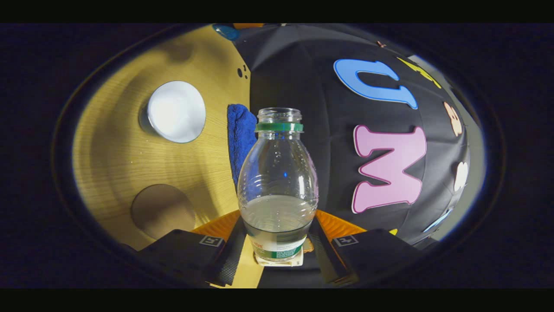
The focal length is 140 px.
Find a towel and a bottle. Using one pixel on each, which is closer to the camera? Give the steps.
Towel: pixel (241, 119), depth ~ 33.9 cm
Bottle: pixel (278, 178), depth ~ 9.0 cm
Depths: 9.0 < 33.9
Closer to the camera: bottle
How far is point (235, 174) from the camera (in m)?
0.34
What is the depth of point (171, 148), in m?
0.14
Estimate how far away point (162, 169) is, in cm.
12.4
